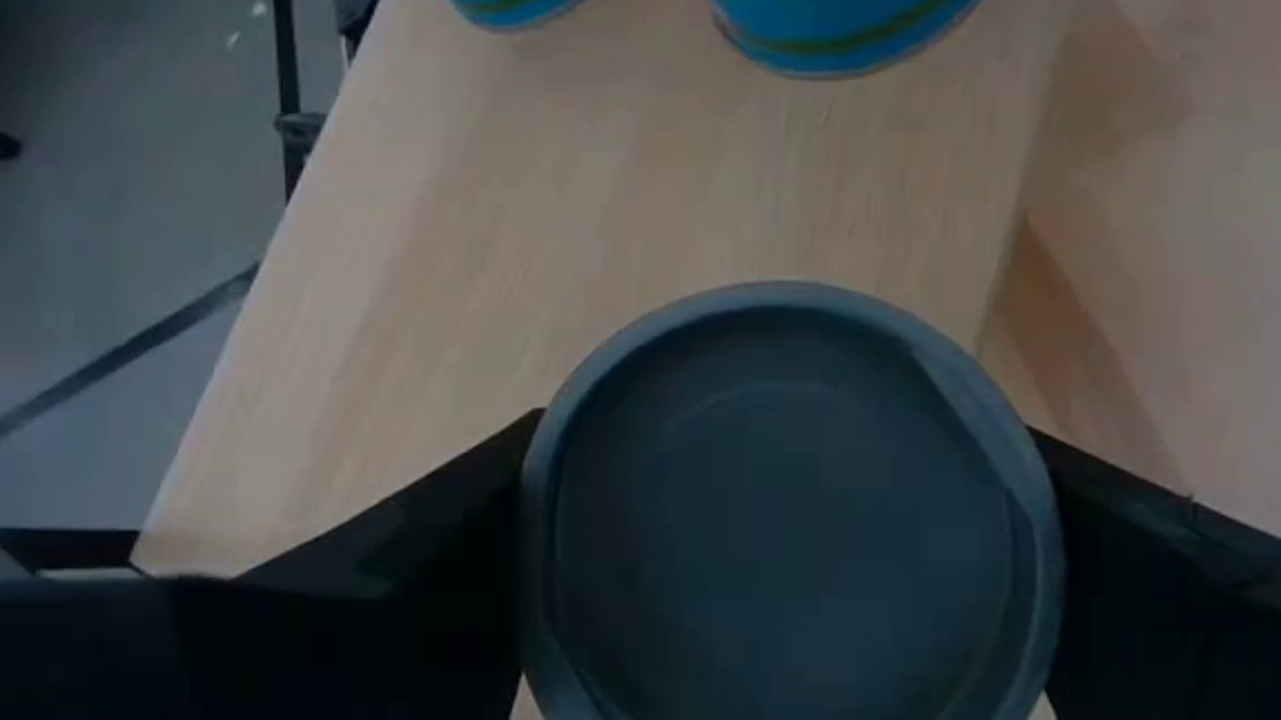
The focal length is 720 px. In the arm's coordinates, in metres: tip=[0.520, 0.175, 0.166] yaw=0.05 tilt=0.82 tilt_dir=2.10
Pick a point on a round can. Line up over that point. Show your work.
Round can: pixel (785, 502)
Spot straight below the gripper: (784, 452)
Offset right in the picture ≈ 0.009 m
Offset up in the picture ≈ -0.009 m
Picture right, in the arm's axes = (cos(yaw), sin(yaw)) = (cos(0.05), sin(0.05)) = (0.999, 0.050)
Picture up, in the arm's axes = (-sin(yaw), cos(yaw)) = (-0.050, 0.999)
Move = offset right × picture right + offset up × picture up = 0.009 × (0.999, 0.050) + (-0.009) × (-0.050, 0.999) = (0.009, -0.009) m
Target = tip + move = (0.520, 0.175) + (0.009, -0.009) = (0.529, 0.166) m
Distance to move = √(0.009² + (-0.009)²) = 0.013 m
Lined up before the move (within 0.02 m)? 0.013 < 0.02, so yes
